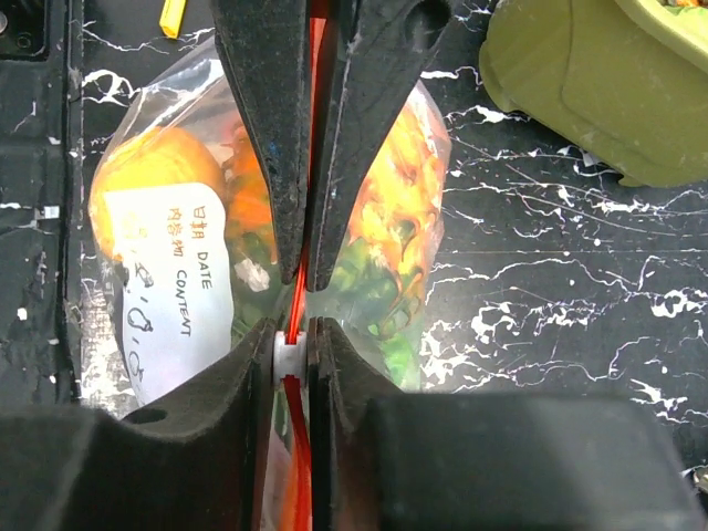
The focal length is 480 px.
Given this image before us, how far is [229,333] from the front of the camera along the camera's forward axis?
0.156 m

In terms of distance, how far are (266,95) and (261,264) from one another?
80 millimetres

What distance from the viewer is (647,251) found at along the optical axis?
0.479 m

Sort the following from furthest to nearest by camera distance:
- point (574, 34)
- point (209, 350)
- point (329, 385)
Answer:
point (574, 34) > point (209, 350) > point (329, 385)

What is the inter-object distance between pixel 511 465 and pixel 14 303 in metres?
0.381

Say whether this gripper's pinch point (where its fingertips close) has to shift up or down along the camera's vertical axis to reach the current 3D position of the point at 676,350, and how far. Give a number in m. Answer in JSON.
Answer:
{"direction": "down", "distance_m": 0.062}

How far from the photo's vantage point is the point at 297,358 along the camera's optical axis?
0.130 metres

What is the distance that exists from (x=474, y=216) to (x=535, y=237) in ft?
0.208

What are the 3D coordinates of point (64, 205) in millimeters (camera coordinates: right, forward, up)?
(-212, 336, 44)

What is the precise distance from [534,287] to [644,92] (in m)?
0.172

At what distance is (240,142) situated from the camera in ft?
0.588

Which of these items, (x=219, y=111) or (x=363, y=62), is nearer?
(x=363, y=62)

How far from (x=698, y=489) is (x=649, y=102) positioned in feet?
1.154

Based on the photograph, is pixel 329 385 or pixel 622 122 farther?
pixel 622 122

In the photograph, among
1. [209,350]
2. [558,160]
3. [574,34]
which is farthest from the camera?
[558,160]

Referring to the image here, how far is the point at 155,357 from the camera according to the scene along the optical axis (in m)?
0.163

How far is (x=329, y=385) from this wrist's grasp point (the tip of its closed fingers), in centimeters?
6.0

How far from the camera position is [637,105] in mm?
358

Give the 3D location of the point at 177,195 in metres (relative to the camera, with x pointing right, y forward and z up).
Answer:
(-0.064, 0.169, 0.025)

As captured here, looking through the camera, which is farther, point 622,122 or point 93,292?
point 622,122

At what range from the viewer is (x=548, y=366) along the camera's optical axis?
0.432 metres

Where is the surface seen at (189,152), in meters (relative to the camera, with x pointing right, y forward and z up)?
(-0.062, 0.177, 0.043)

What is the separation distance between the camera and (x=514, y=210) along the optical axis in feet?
1.448

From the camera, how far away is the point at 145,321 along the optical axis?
167mm

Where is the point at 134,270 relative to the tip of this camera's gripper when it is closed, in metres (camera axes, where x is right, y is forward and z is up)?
(-0.061, 0.022, 0.017)

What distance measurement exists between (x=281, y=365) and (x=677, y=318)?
48.2 cm

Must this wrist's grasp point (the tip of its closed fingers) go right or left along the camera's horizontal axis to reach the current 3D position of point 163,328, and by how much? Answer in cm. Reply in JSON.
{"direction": "left", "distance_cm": 4.8}
